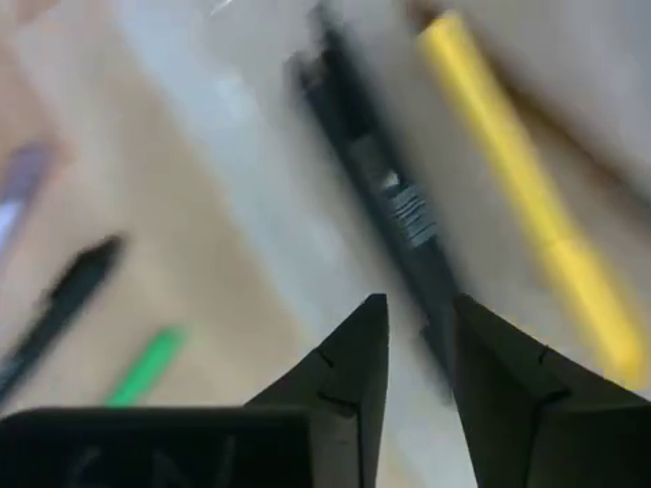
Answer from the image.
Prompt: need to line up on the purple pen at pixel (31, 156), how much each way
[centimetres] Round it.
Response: 15 cm left, 3 cm up

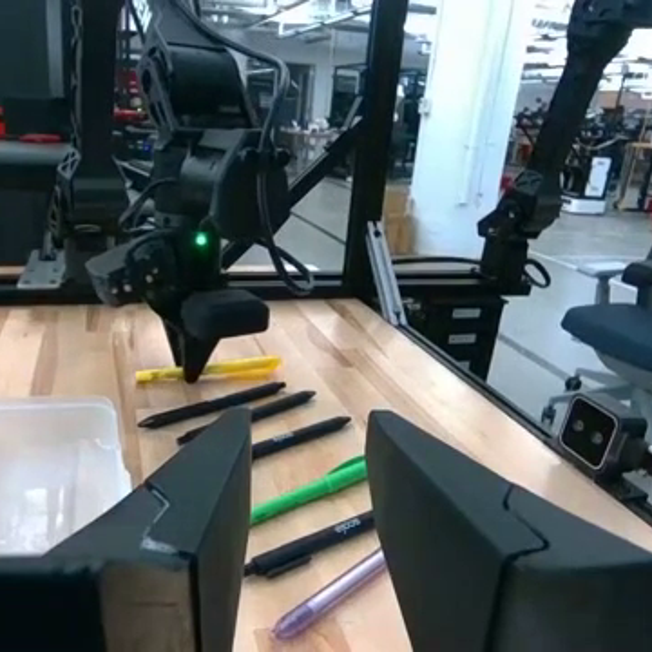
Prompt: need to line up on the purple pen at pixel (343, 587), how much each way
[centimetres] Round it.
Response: 4 cm right, 19 cm down

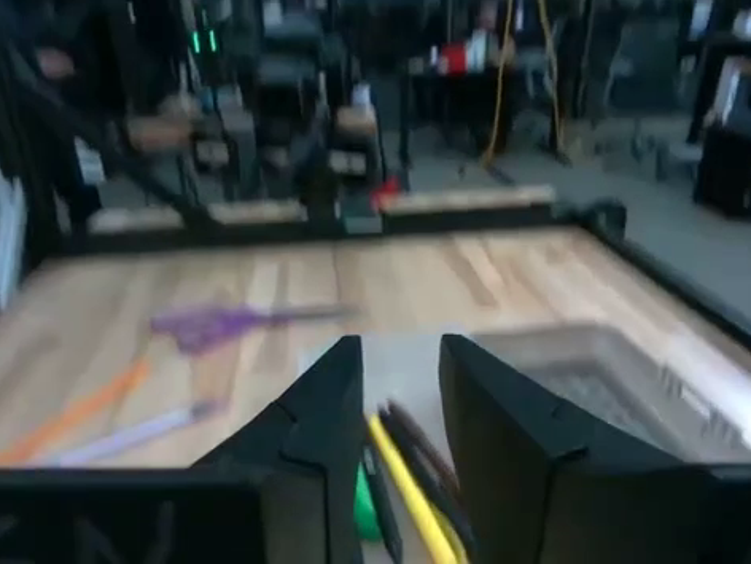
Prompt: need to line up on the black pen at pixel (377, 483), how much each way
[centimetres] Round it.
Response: 0 cm left, 18 cm down

